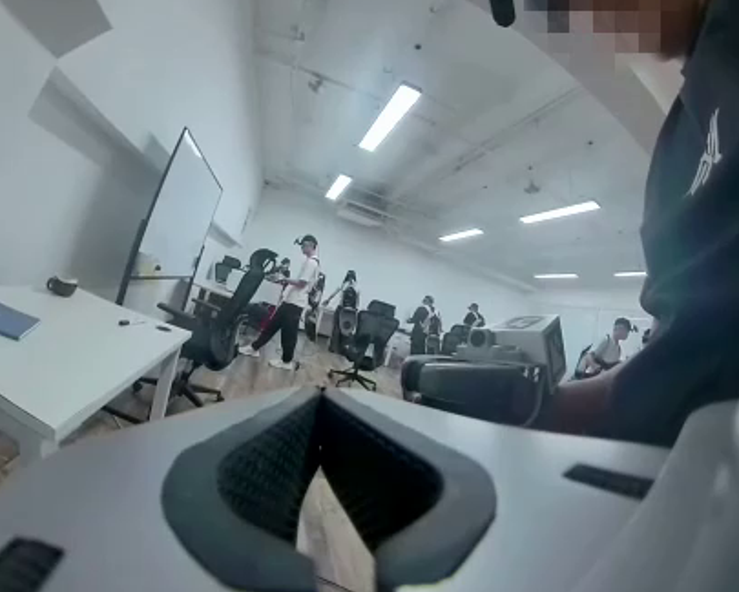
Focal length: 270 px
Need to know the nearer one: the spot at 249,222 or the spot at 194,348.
spot at 194,348

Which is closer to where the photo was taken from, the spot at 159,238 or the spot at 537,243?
spot at 159,238

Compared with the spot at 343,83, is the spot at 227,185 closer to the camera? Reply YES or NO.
NO

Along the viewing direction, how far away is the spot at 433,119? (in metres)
2.75

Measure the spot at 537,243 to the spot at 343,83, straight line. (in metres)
4.99

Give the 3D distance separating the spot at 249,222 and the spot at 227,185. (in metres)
2.21

